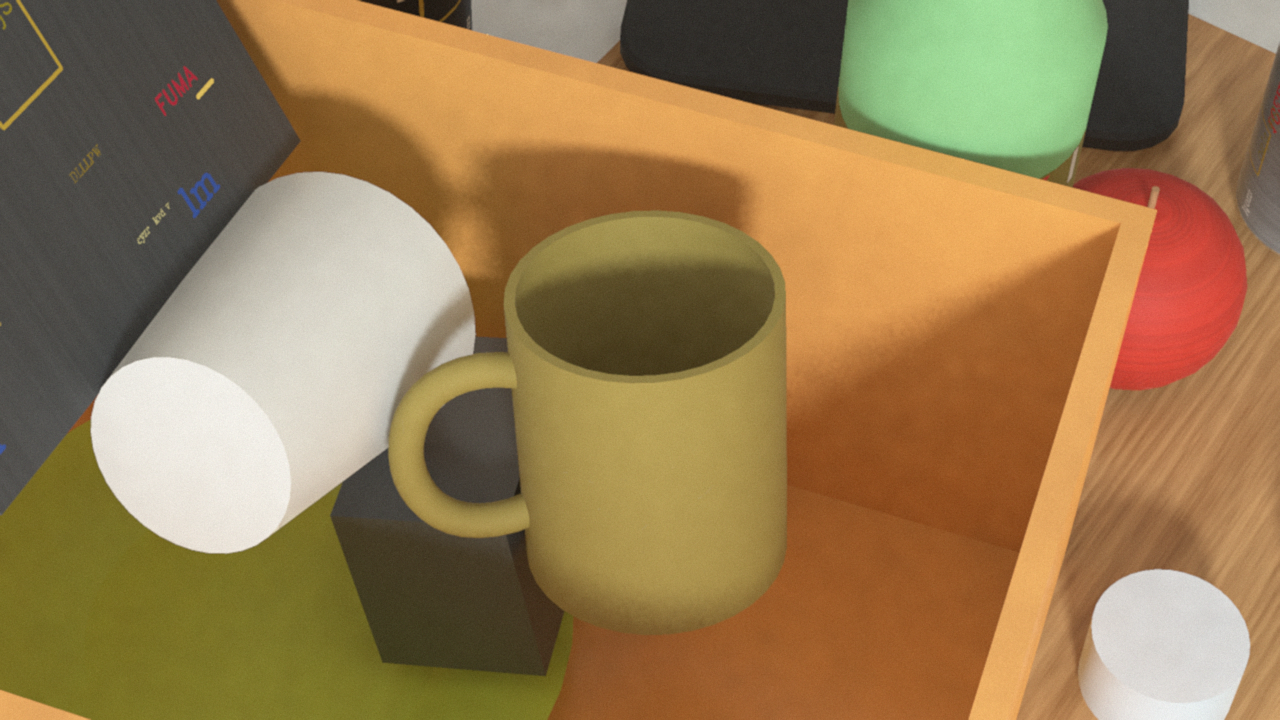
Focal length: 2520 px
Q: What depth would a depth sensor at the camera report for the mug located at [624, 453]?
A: around 0.674 m
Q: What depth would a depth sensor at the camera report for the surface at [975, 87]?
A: around 0.714 m
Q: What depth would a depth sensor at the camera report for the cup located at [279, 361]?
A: around 0.663 m
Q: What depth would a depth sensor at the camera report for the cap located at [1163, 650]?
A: around 0.790 m
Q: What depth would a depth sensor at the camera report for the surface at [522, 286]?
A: around 0.699 m
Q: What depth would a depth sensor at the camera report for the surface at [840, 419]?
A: around 0.821 m
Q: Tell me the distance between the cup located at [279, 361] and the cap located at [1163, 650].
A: around 0.302 m
